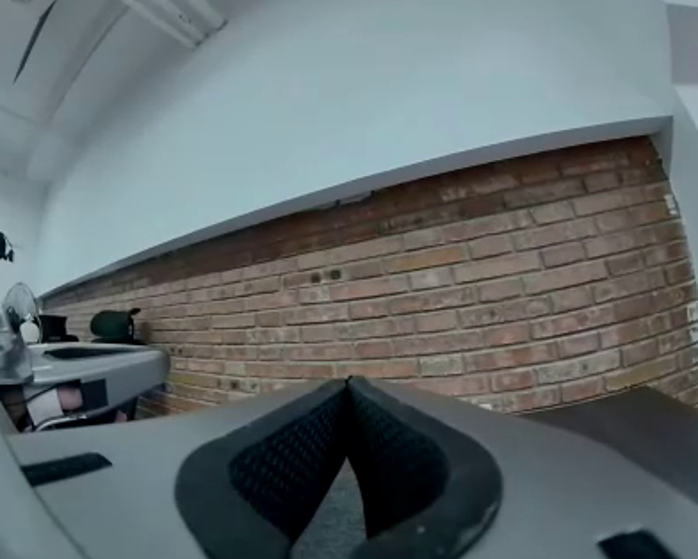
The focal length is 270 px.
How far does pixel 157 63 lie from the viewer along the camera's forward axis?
4.470ft

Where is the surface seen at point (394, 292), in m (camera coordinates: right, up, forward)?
(0.126, -0.038, 0.747)

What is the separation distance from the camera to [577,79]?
1.486 feet

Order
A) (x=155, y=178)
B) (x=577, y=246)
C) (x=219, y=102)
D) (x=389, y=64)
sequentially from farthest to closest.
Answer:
(x=155, y=178) > (x=219, y=102) > (x=389, y=64) > (x=577, y=246)

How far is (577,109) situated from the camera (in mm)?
458

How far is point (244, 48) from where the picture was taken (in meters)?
0.954

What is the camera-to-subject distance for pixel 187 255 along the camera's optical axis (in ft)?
3.652

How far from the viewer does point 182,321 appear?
1092mm

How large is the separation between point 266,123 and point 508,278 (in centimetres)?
91.1

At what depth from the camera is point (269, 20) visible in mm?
919

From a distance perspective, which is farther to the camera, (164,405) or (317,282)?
(164,405)

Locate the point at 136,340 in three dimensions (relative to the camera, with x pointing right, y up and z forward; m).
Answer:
(-1.038, -0.328, 1.123)

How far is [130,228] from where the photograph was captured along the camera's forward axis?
1138 mm

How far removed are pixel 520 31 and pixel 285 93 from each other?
0.801 meters

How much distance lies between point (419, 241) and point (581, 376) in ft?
1.827

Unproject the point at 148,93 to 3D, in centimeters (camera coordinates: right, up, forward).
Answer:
(-138.5, 122.9, 131.6)

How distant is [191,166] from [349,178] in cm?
75.9

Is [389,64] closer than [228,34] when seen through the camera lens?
Yes

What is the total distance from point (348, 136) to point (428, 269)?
0.437 meters

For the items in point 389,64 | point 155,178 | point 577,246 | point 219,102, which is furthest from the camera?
point 155,178

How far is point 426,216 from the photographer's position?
725 millimetres

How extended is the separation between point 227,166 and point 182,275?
55.8 cm

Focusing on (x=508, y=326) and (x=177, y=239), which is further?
(x=177, y=239)
